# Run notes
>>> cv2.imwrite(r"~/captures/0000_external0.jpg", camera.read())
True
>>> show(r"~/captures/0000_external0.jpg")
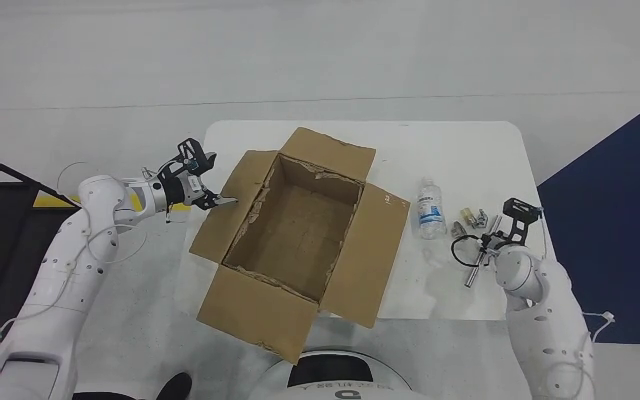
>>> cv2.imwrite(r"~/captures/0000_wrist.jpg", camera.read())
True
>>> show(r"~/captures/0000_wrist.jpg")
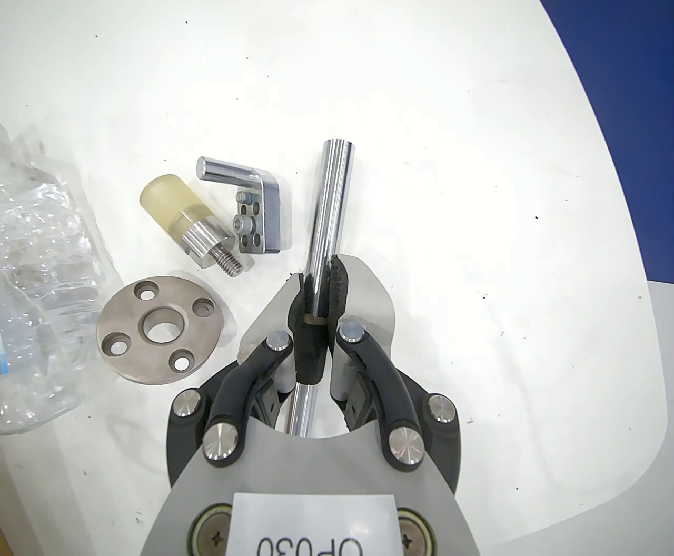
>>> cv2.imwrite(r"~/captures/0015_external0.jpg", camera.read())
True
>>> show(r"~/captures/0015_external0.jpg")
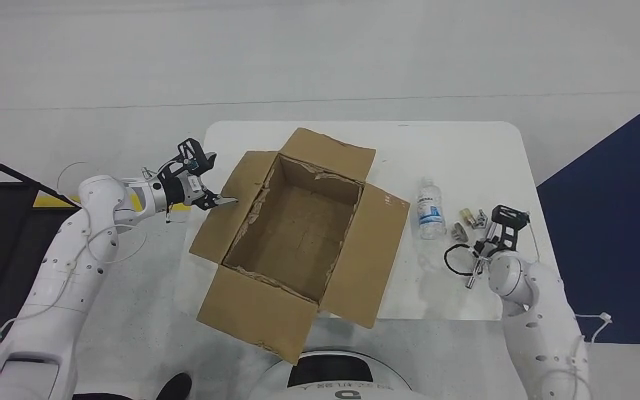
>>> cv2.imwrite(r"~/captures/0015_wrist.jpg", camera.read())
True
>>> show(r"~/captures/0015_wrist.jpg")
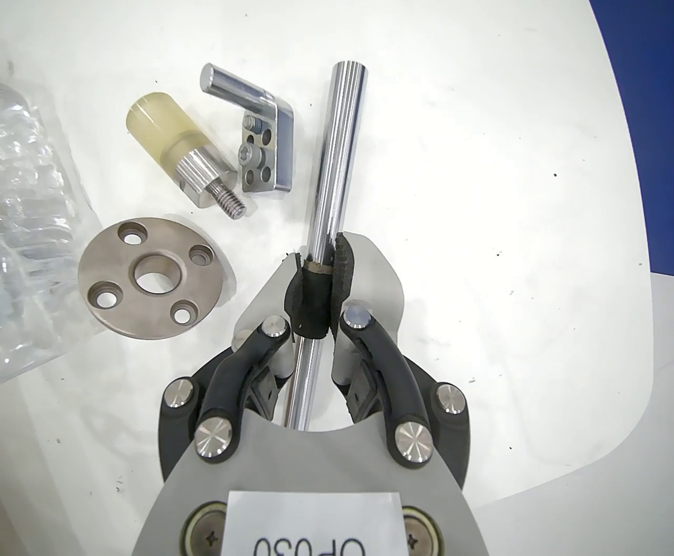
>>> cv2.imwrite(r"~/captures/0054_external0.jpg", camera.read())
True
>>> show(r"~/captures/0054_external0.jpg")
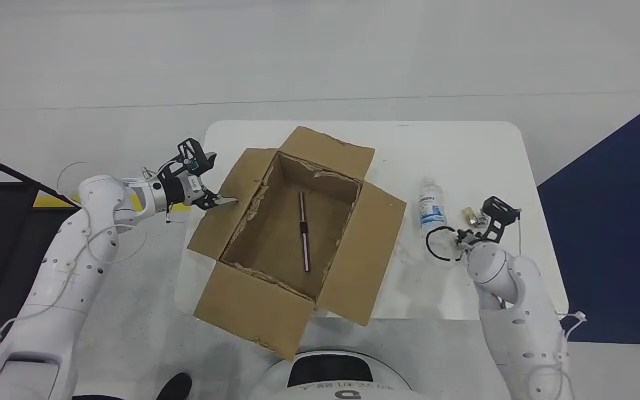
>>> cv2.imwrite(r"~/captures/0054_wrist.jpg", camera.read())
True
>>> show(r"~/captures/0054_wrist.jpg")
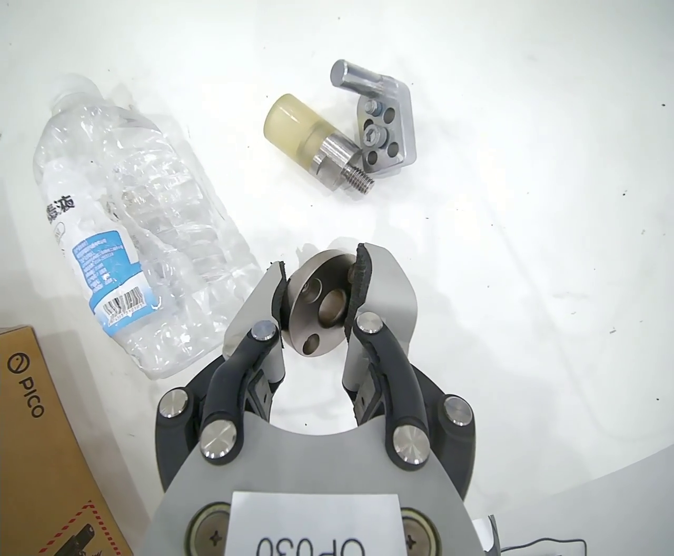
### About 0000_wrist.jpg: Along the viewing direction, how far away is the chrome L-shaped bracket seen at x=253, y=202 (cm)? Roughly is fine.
13

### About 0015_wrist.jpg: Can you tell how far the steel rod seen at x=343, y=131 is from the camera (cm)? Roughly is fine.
11

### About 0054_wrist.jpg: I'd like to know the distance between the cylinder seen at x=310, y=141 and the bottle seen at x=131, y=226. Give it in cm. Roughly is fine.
10

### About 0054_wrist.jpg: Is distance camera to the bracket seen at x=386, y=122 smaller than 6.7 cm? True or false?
False.

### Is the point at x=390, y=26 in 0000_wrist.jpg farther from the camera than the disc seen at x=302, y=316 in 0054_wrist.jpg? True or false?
True.

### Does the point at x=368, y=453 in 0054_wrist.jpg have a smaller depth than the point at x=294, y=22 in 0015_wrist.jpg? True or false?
True.

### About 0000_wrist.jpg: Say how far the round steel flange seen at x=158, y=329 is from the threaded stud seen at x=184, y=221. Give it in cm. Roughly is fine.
7

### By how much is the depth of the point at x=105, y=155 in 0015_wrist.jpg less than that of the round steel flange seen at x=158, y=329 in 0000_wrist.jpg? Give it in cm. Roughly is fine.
3

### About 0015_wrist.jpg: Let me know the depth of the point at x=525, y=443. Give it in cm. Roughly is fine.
15

